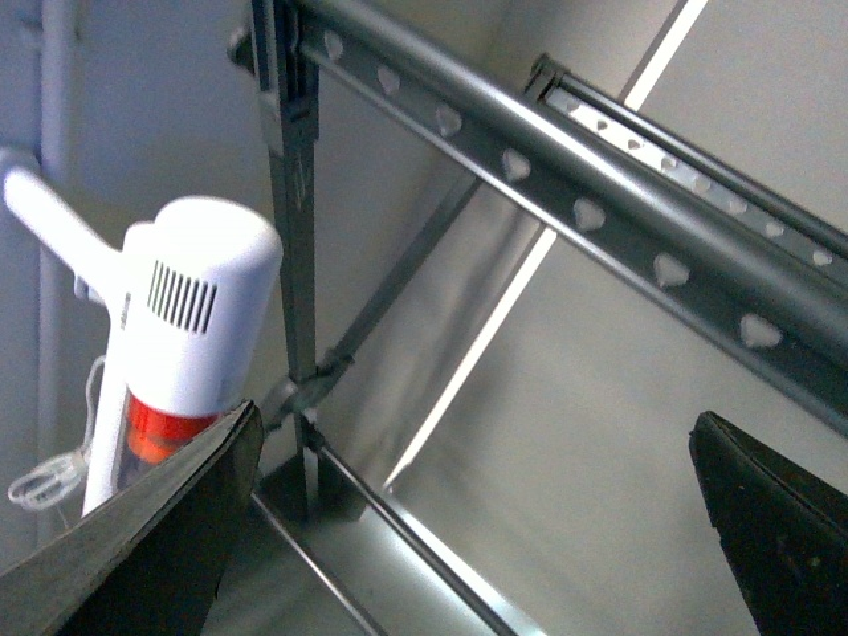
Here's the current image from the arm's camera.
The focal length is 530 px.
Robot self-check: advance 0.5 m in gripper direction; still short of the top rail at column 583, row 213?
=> No.
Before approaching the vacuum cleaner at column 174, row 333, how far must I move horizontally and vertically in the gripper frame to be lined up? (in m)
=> left: 0.206, down: 0.145
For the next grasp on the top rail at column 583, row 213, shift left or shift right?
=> right
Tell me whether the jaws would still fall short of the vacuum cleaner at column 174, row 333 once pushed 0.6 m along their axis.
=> No.
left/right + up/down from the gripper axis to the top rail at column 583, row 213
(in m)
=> right: 0.083, down: 0.030
